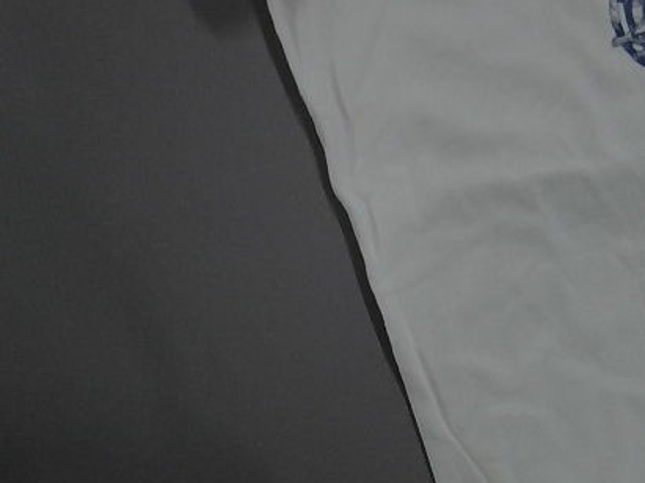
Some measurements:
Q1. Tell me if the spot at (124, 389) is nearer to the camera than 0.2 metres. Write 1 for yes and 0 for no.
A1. 0

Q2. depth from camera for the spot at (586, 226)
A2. The scene depth at the spot at (586, 226) is 0.267 metres.

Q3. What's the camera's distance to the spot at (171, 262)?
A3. From where the picture was taken, the spot at (171, 262) is about 0.260 metres away.

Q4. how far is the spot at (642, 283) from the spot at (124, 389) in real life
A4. The distance of the spot at (124, 389) from the spot at (642, 283) is about 0.190 metres.

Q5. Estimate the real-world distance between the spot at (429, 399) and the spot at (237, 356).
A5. The actual distance between the spot at (429, 399) and the spot at (237, 356) is close to 0.069 metres.

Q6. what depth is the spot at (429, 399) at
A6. The estimated depth of the spot at (429, 399) from the camera is 0.253 metres.

